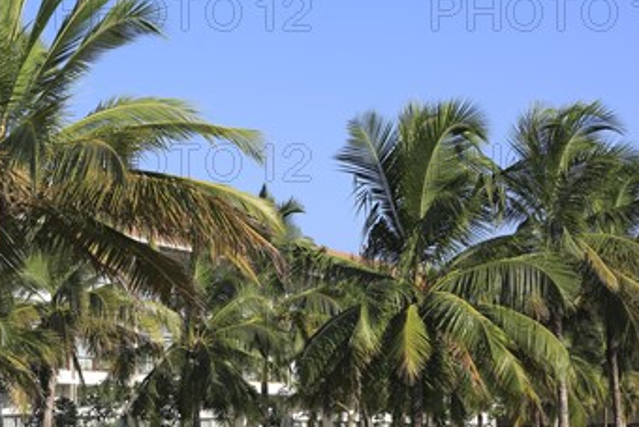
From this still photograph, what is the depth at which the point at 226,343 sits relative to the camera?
38218 millimetres

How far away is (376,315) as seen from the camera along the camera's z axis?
25251mm

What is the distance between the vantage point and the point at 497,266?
25.4m

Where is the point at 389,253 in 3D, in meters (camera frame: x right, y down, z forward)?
(1.40, 0.79, 26.70)

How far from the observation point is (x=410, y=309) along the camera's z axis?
24803 millimetres

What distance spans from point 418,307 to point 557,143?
268 inches

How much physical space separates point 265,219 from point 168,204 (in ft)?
4.67

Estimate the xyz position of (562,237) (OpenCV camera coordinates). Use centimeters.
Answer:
(534, 54, 2964)

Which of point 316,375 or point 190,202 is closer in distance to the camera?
point 190,202

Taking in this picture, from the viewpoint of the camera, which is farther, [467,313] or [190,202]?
[467,313]

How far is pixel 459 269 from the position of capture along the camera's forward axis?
85.8 ft

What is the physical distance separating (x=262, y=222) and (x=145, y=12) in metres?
3.35

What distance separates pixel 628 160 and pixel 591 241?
124 inches

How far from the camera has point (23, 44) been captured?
60.6 feet

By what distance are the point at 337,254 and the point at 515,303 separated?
3.65 metres

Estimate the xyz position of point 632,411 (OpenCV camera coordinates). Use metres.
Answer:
(12.29, 7.77, 53.28)

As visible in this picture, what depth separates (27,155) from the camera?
1648 cm

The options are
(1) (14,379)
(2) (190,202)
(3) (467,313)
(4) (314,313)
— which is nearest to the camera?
(2) (190,202)

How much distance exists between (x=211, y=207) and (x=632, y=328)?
17.1 meters

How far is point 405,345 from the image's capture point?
23994 millimetres

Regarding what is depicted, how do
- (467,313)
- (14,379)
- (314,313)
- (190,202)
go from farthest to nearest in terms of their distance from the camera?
(314,313) > (14,379) > (467,313) > (190,202)

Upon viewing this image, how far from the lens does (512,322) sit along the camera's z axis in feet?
82.9
